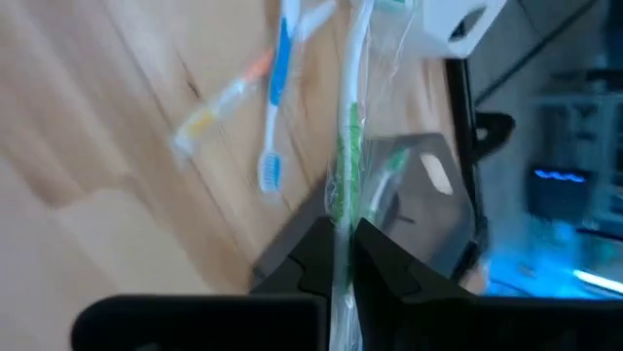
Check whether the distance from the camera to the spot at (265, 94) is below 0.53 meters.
yep
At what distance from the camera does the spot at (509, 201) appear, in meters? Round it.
Its depth is about 2.96 meters.
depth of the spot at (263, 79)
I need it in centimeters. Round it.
23 centimeters from the camera.
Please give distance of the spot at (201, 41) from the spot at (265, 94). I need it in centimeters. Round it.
My estimate is 6 centimeters.
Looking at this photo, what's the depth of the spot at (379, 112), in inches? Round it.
Approximately 13 inches.
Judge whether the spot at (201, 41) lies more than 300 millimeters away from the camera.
nope
